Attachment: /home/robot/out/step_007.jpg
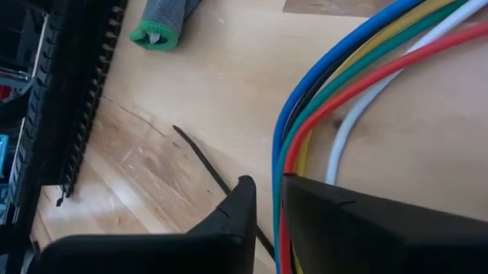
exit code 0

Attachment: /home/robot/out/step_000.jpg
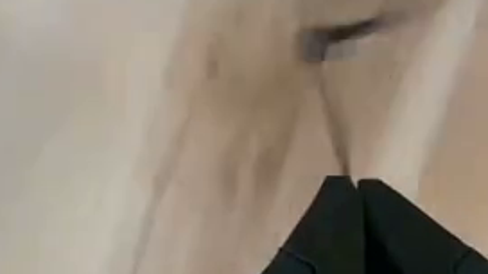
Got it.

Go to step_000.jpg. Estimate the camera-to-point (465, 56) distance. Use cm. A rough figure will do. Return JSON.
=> {"value_cm": 18}
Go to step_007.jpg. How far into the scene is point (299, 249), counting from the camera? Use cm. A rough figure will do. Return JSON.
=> {"value_cm": 9}
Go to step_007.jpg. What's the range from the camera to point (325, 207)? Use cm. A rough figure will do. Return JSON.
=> {"value_cm": 7}
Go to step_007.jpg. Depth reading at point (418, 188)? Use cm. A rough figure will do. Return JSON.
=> {"value_cm": 10}
